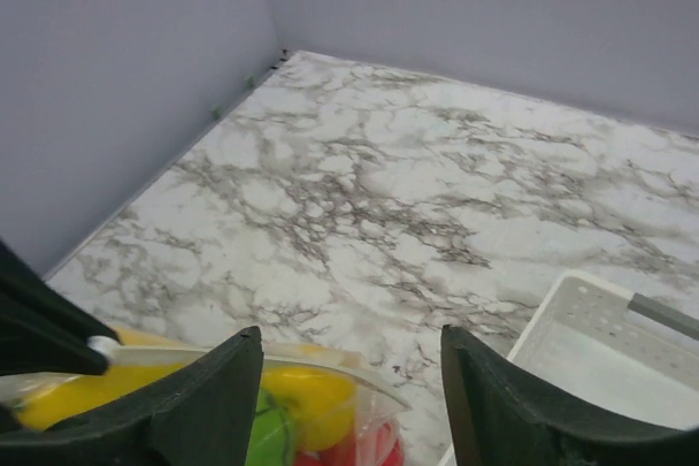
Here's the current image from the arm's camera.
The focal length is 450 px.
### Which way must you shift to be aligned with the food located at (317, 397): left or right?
Left.

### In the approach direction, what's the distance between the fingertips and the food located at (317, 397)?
Approximately 5.1 centimeters.

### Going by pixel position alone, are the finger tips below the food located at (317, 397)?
No.

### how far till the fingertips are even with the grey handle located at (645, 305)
Approximately 16.0 centimeters.

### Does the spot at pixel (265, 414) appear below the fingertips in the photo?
Yes.

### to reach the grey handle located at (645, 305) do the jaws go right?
Yes.

